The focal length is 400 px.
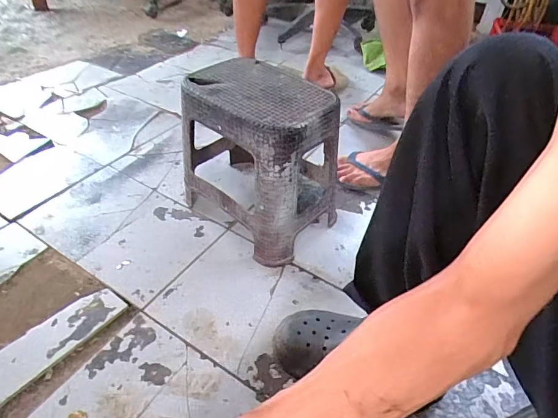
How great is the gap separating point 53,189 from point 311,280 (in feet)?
2.201

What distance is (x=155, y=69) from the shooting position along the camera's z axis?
1458 millimetres

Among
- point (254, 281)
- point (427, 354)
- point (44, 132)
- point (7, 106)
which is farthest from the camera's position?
point (7, 106)

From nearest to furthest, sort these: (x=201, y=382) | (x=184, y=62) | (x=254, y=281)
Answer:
1. (x=201, y=382)
2. (x=254, y=281)
3. (x=184, y=62)

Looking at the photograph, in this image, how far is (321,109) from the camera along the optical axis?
690 mm

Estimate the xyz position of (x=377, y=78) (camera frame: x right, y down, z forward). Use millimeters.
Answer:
(351, -464, 1403)

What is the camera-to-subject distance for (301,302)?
738mm

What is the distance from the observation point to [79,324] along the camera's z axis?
0.690 meters

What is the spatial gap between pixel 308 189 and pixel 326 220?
0.122 metres

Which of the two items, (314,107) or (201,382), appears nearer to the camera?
(201,382)

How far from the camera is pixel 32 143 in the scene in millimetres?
1081

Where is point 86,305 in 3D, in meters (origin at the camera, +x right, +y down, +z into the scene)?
(-0.350, 0.175, 0.720)

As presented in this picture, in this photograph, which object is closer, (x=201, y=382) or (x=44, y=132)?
(x=201, y=382)

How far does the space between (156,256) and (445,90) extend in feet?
2.072

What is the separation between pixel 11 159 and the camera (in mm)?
1035

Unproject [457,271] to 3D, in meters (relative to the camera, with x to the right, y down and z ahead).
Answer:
(0.136, 0.047, 0.302)

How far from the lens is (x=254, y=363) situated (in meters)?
0.649

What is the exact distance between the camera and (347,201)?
3.159 ft

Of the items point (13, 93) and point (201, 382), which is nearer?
point (201, 382)

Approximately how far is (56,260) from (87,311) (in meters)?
0.158

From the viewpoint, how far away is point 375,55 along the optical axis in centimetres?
146.5

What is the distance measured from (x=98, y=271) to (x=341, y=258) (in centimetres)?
49.0

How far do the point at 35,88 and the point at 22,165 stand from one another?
438 millimetres
